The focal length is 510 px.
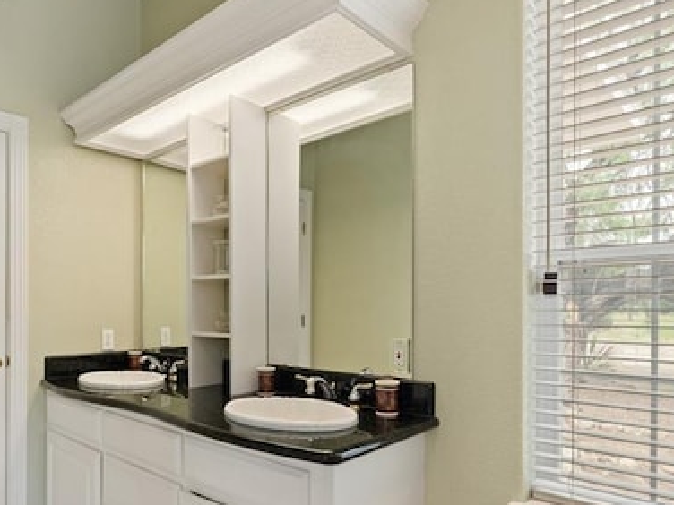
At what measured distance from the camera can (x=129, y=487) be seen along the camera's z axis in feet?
5.86

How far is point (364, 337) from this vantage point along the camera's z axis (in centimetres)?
192

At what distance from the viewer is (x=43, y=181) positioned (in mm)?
2509

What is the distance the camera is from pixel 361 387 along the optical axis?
1.86 metres

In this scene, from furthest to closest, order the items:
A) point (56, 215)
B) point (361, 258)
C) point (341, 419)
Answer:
1. point (56, 215)
2. point (361, 258)
3. point (341, 419)

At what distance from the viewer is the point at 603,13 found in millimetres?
1616

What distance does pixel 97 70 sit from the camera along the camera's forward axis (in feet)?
9.34

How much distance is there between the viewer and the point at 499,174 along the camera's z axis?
1672 mm

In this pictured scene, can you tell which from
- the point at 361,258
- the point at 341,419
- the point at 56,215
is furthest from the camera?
the point at 56,215

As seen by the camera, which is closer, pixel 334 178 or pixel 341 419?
pixel 341 419

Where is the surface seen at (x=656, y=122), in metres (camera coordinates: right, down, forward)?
(0.84, -0.33, 1.50)

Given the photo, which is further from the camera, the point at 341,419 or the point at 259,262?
the point at 259,262

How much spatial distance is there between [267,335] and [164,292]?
2.69ft

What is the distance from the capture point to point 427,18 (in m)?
1.86

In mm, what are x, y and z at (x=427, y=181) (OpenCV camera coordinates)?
(298, -234, 1819)

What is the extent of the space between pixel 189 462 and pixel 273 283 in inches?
33.6

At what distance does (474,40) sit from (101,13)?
2215 mm

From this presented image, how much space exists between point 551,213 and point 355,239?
68cm

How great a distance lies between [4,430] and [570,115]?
2.71 meters

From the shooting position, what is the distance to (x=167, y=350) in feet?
8.58

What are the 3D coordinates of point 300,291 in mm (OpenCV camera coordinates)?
(-164, 168, 2115)

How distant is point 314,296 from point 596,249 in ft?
3.27

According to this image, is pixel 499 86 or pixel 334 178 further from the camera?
pixel 334 178
